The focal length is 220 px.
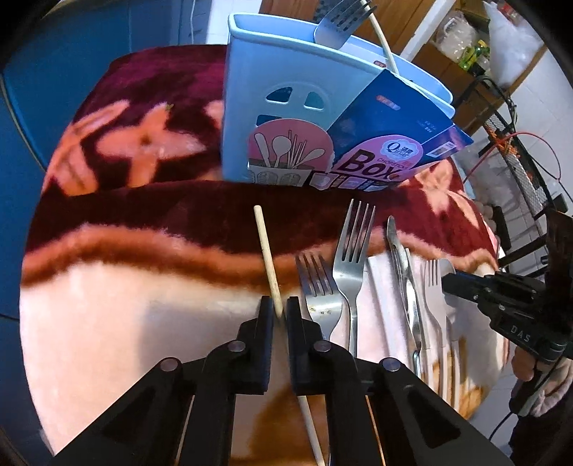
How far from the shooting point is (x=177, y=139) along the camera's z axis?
16.0 centimetres

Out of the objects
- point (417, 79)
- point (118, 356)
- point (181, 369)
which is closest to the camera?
point (181, 369)

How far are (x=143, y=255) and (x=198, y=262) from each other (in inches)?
1.45

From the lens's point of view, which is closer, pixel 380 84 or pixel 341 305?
pixel 380 84

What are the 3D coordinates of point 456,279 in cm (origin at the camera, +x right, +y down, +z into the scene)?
(15.6, 3.0, 15.1)

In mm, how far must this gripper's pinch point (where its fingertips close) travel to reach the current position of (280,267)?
22

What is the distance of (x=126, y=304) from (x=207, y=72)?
27.2 cm

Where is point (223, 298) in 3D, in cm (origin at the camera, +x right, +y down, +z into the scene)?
(-3.3, 3.0, 12.0)

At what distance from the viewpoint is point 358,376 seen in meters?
0.07

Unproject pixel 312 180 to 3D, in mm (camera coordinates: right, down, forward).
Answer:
(23, -47, 156)

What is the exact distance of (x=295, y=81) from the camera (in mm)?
82

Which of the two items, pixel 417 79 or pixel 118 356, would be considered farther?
pixel 417 79

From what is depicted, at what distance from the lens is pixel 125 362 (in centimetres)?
9.1

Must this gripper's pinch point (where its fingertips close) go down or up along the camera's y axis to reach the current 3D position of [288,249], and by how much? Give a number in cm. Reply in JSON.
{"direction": "up", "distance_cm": 3.2}

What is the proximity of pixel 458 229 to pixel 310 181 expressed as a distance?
0.21m

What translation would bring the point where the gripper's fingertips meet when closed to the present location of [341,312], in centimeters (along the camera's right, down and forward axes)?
(3.9, 0.8, 0.4)

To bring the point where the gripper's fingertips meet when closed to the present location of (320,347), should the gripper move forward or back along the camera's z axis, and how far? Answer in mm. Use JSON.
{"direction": "back", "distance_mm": 55}

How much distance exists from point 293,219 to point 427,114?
111 millimetres

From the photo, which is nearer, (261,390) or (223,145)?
(261,390)

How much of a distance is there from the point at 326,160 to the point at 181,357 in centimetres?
14.5

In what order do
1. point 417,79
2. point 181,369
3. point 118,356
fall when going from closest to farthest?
point 181,369 < point 118,356 < point 417,79

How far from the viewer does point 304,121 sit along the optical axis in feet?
0.33

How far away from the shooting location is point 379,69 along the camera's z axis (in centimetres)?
6.5

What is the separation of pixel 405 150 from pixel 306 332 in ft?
0.41

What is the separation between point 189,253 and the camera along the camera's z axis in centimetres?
12.4

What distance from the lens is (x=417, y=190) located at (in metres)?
0.21

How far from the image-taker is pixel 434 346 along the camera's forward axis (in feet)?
0.47
